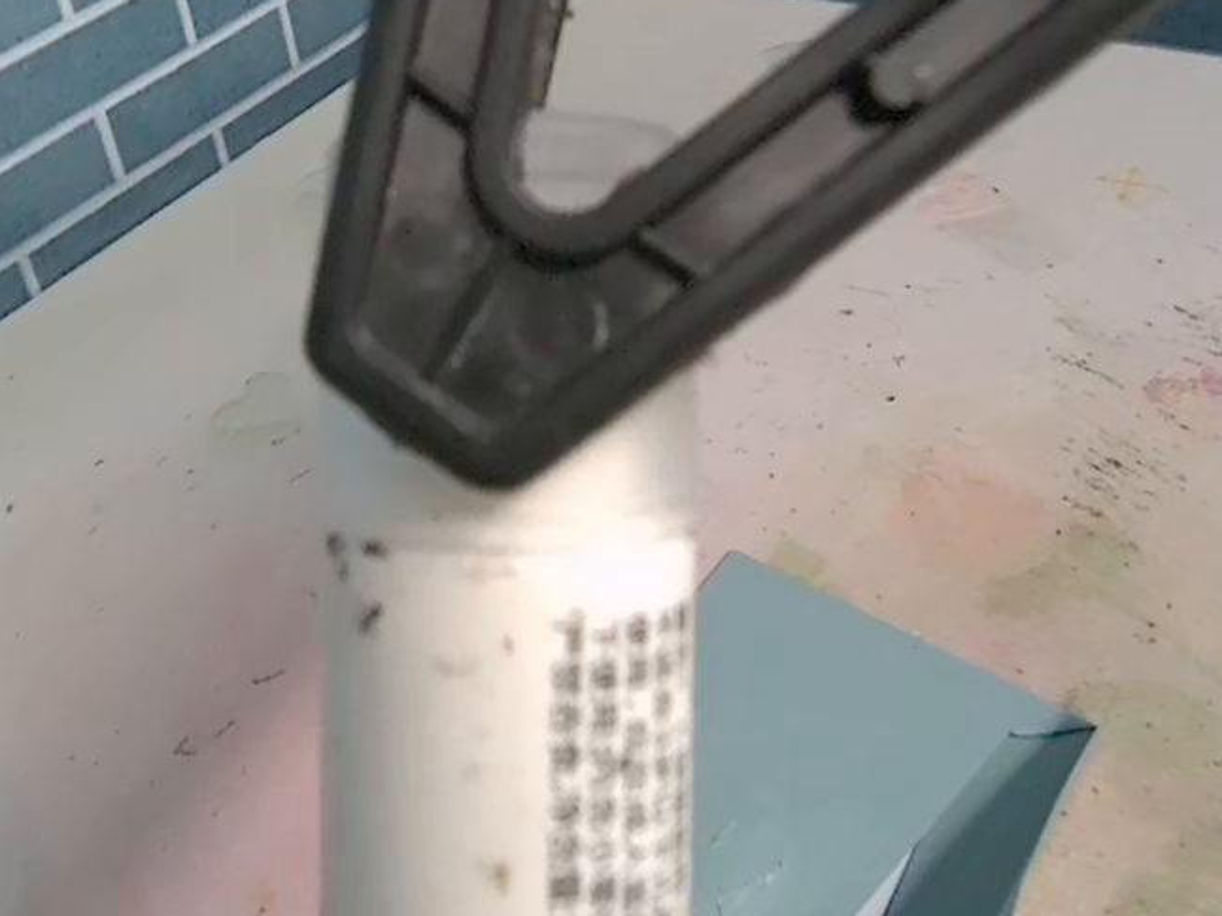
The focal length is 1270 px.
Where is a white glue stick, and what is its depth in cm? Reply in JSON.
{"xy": [510, 605], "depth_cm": 7.3}
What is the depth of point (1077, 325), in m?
0.455
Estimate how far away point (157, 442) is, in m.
0.482
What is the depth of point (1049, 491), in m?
0.398
